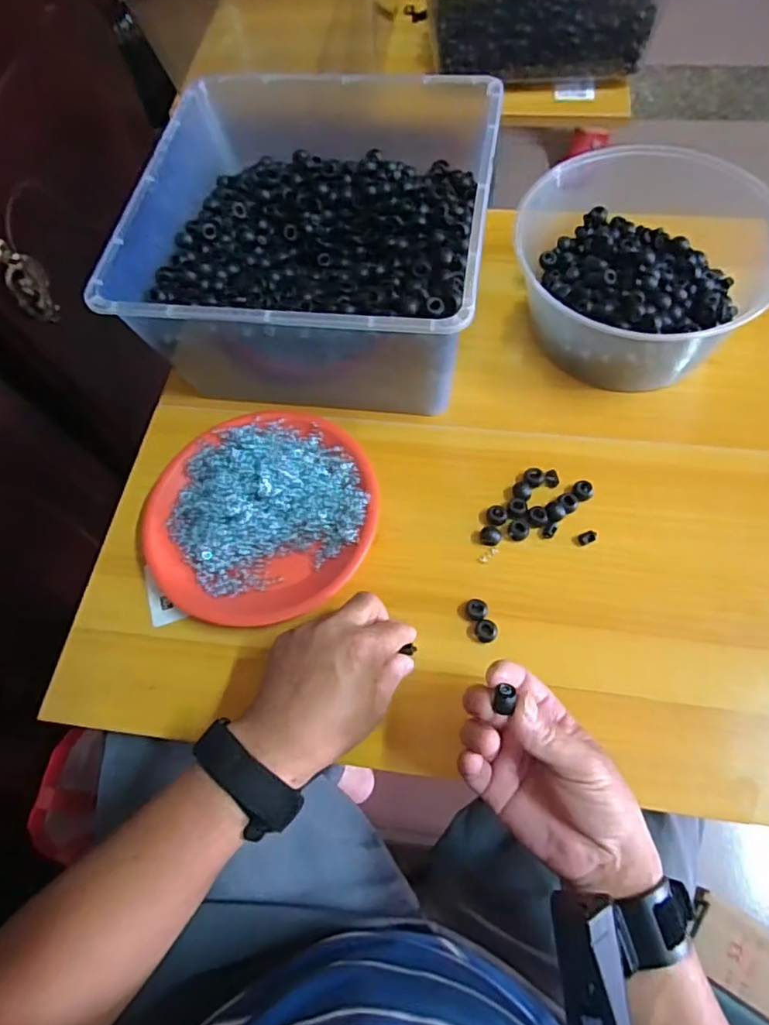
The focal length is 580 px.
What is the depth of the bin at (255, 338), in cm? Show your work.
Opposite edges: (86, 285), (479, 285)
Actual size ~ 37.7 cm
Apparent size = 479 - 86 = 393 px
Depth = focal length * actual size / apparent size = 580 * 37.7 / 393 = 55.6 cm
